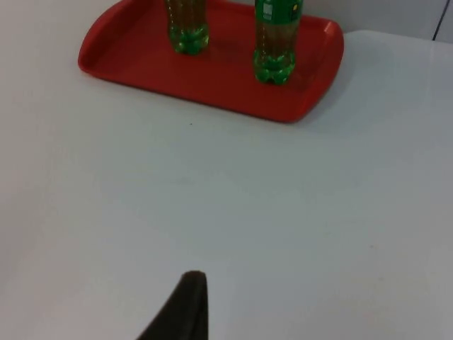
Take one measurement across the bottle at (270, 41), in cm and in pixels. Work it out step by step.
Physical span ~ 5.3 cm
Edge pixels: (256, 41), (295, 42)
Span in pixels = sqrt((295 - 256)**2 + (42 - 41)**2) = 39 px
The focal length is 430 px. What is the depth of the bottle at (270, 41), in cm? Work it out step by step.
Distance from the camera = focal length * physical span / span in pixels = 430 * 5.3 / 39 = 58.4 cm
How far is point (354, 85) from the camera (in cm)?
62.9
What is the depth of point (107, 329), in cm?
40.1
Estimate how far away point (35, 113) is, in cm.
60.0
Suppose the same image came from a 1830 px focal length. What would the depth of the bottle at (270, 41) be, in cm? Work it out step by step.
Distance from the camera = focal length * physical span / span in pixels = 1830 * 5.3 / 39 = 248.7 cm
